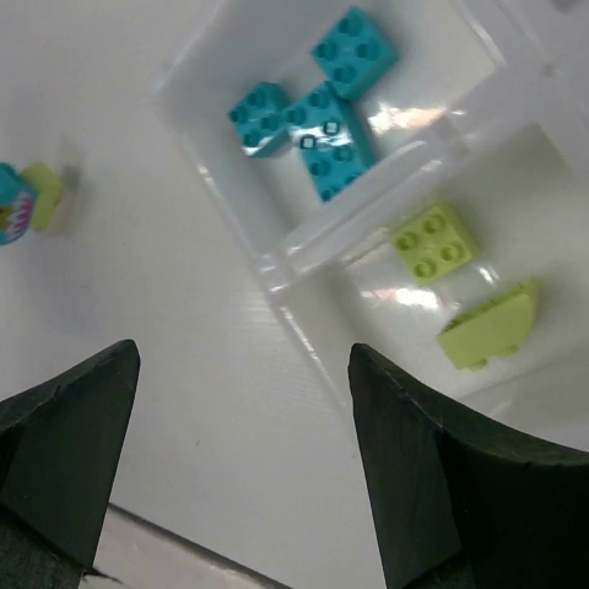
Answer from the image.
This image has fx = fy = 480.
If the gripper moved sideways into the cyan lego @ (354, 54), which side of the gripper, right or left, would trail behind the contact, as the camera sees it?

left

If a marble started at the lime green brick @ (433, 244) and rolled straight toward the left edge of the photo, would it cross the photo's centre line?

yes

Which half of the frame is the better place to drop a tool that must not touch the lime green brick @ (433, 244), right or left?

left

